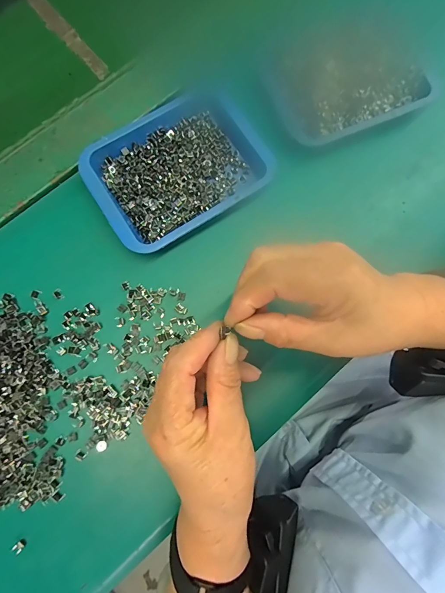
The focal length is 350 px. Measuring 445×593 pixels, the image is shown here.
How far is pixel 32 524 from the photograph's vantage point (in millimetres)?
277

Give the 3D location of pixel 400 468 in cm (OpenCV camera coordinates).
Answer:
(11.9, 11.5, 23.2)

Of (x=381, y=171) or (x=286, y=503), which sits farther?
(x=381, y=171)

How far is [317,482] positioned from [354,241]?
0.215 metres

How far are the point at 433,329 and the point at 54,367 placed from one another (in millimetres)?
292

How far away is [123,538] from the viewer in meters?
0.282

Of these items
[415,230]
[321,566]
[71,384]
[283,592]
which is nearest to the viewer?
[321,566]

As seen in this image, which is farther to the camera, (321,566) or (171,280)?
(171,280)

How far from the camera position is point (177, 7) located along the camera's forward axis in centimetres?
78.5

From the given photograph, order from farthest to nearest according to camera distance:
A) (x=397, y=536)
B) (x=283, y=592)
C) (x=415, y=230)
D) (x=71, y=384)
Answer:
1. (x=415, y=230)
2. (x=71, y=384)
3. (x=283, y=592)
4. (x=397, y=536)

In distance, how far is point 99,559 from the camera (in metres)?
0.278

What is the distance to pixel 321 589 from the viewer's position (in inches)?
8.40

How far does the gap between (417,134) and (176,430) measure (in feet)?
1.192

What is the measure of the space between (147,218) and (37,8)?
10.68 inches

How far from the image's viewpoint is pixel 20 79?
1.166 feet

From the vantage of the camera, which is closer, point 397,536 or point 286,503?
point 397,536

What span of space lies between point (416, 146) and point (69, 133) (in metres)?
0.342

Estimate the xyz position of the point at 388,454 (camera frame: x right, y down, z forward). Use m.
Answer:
(0.118, 0.112, 0.247)

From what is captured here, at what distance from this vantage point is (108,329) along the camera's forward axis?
0.306 metres

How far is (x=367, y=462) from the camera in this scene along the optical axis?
0.844ft

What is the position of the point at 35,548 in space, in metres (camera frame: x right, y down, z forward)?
(-0.149, 0.202, 0.277)

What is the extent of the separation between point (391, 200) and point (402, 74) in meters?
0.115

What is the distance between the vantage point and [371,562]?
0.200 metres
